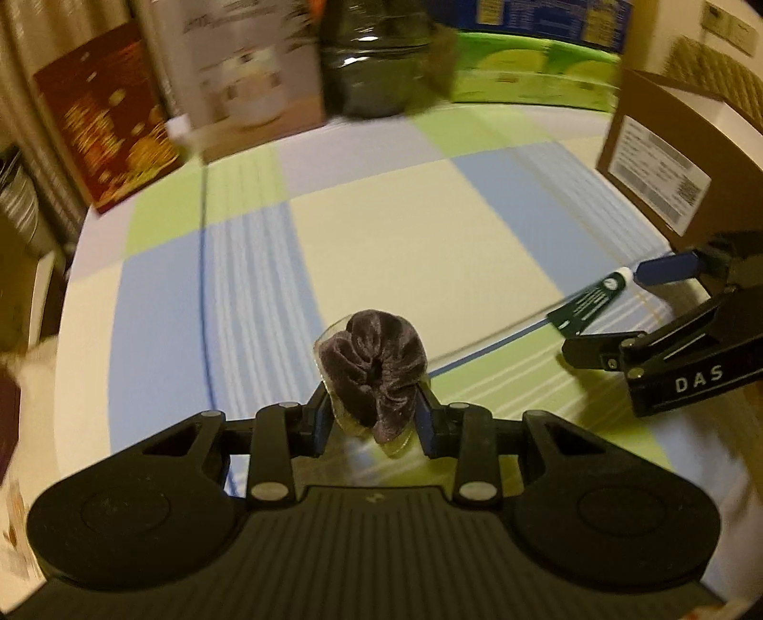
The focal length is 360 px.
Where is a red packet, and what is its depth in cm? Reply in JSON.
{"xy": [107, 140], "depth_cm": 22.7}
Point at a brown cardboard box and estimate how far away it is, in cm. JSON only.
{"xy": [661, 143], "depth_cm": 20.4}
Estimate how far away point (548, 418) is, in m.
0.088
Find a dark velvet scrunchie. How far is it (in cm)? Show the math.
Position in the image: (375, 362)
Endpoints: (343, 404), (418, 336)
Span in the image = √((418 - 343)² + (404 - 336)²) = 101 px
Real span ≈ 4.2 cm
Depth = focal length × real span / span in the image = 360 × 4.2 / 101 = 15.0 cm
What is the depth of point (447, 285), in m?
0.215
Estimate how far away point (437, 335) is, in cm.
19.6
